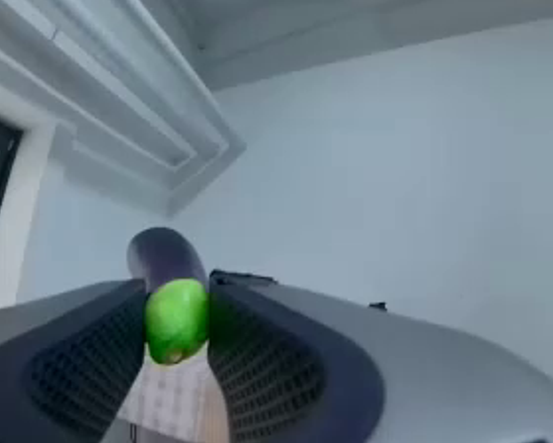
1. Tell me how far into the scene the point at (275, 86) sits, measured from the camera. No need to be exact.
1.7 m or so.
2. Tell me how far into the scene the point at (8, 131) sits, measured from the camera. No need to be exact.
0.9 m or so.
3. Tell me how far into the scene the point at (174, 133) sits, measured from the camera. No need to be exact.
1.5 m or so.
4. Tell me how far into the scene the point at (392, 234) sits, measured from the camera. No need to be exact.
1.5 m or so.
